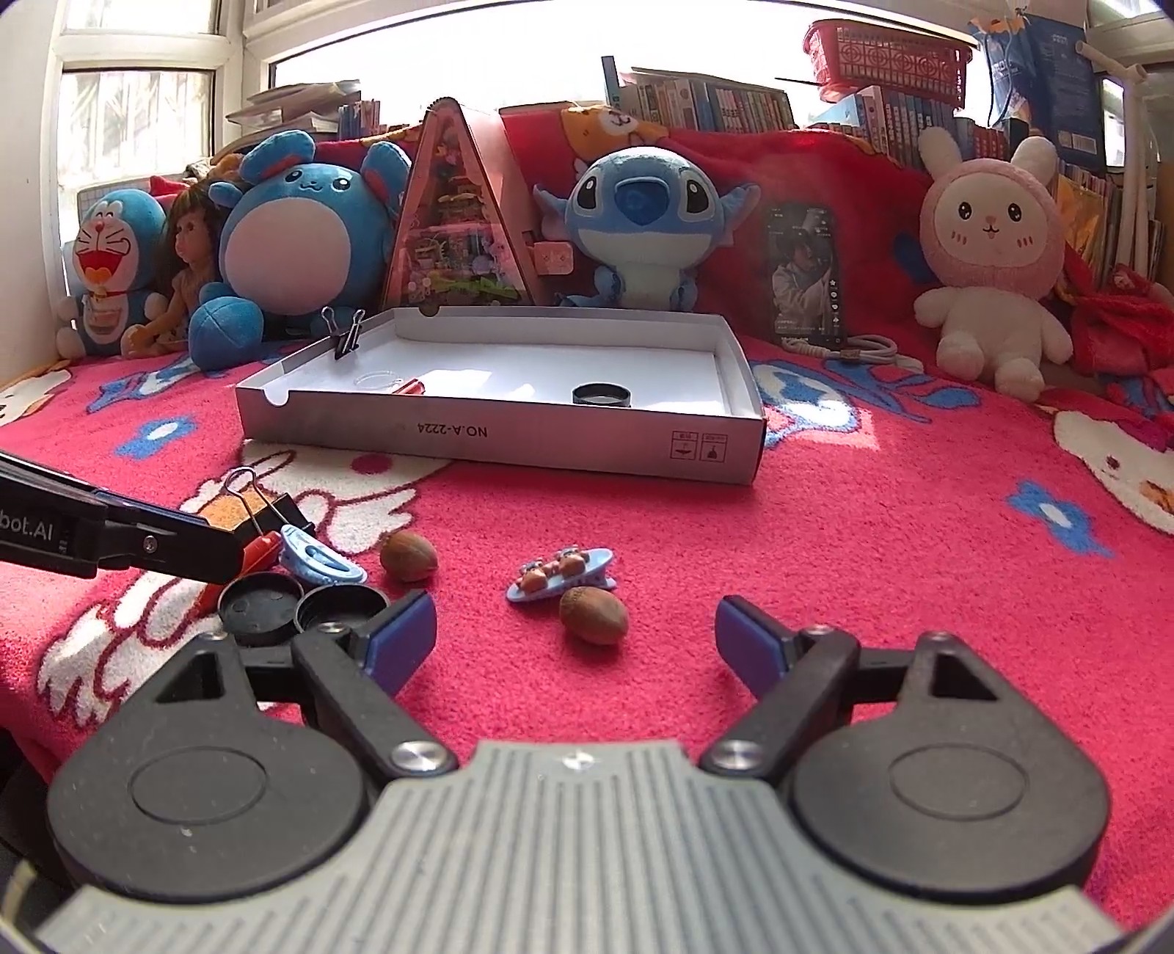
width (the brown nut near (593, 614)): 0.02 m
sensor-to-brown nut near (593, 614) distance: 0.16 m
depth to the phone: 0.50 m
